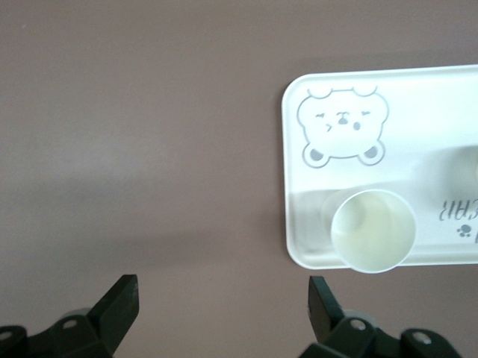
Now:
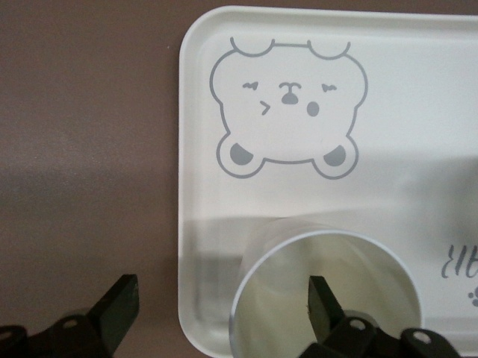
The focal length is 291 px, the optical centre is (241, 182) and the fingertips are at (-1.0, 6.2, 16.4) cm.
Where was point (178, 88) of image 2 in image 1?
[278, 120]
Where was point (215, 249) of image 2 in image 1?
[304, 208]
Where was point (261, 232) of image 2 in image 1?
[330, 198]
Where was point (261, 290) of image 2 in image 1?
[332, 231]
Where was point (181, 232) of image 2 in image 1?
[287, 200]
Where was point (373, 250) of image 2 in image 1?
[395, 204]
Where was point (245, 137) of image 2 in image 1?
[318, 145]
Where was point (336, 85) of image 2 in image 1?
[370, 111]
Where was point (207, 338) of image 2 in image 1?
[303, 259]
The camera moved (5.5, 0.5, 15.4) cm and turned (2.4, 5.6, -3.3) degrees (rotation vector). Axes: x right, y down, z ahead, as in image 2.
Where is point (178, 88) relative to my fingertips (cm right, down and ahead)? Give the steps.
Match in image 1: (278, 120)
Lens distortion: small
With the camera's turn undone = (278, 120) rotated by (-2.4, -5.6, 3.3) degrees = (252, 134)
Disparity in x = 252 - 178 = 74 px
Pixels from centre = 252 - 241 = 11 px
Depth = (focal length · move right - pixels from centre · move ahead) / disparity = (291 · 5.5 - 11 · 15.4) / 74 = (1600.5 - 169.4) / 74 = 1431.1 / 74 = 19.3 cm
Right of the camera = (x - centre x) · depth / focal length = (178 - 241) · 19.3 / 291 = -4.2 cm
Down from the camera = (y - centre y) · depth / focal length = (88 - 182) · 19.3 / 291 = -6.2 cm
From the fingertips = (right, down, depth) - fingertips = (-4.2, -6.2, 19.3) - (-1.0, 6.2, 16.4) = (-3.2, -12.4, 2.9) cm
Is that point where the fingertips would close? no
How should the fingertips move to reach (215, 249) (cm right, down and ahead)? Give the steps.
Match in image 1: (304, 208)
Lens distortion: small
With the camera's turn undone = (304, 208) rotated by (-2.4, -5.6, 3.3) degrees = (273, 223)
Disparity in x = 273 - 215 = 58 px
Pixels from centre = 273 - 241 = 32 px
Depth = (focal length · move right - pixels from centre · move ahead) / disparity = (291 · 5.5 - 32 · 15.4) / 58 = (1600.5 - 492.8) / 58 = 1107.7 / 58 = 19.1 cm
Right of the camera = (x - centre x) · depth / focal length = (215 - 241) · 19.1 / 291 = -1.7 cm
Down from the camera = (y - centre y) · depth / focal length = (249 - 182) · 19.1 / 291 = 4.4 cm
From the fingertips = (right, down, depth) - fingertips = (-1.7, 4.4, 19.1) - (-1.0, 6.2, 16.4) = (-0.7, -1.8, 2.7) cm
Is that point where the fingertips would close? no
